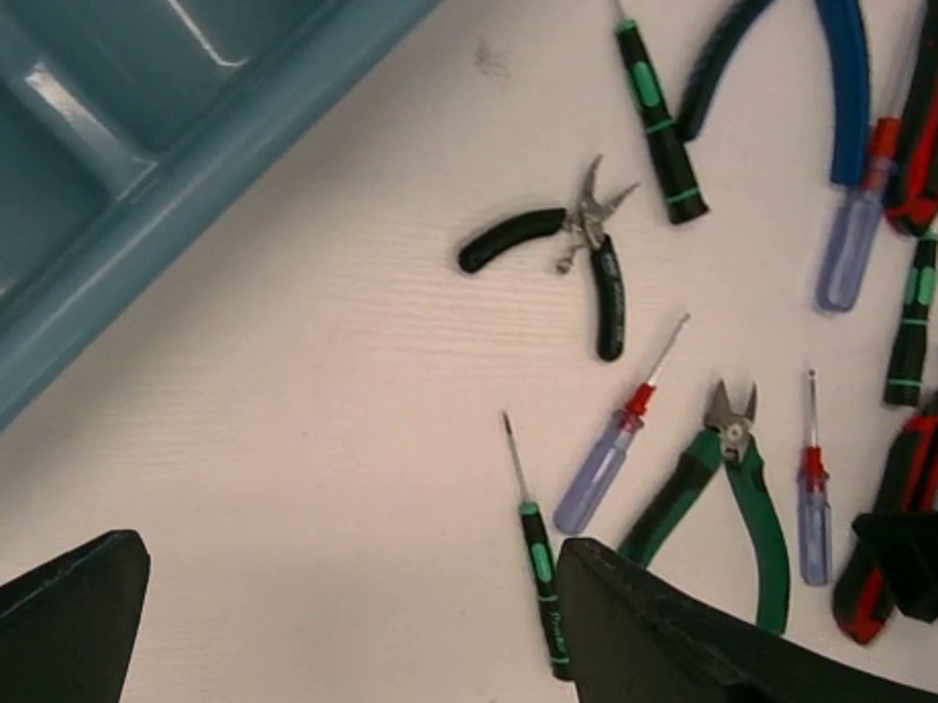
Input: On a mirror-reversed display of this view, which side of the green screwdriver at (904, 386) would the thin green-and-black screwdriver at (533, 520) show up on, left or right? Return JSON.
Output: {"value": "right"}
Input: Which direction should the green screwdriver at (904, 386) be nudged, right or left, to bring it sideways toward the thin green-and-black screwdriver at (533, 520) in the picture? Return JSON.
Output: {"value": "left"}
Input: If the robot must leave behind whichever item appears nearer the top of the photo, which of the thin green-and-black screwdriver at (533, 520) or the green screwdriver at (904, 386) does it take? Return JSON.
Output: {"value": "the thin green-and-black screwdriver"}
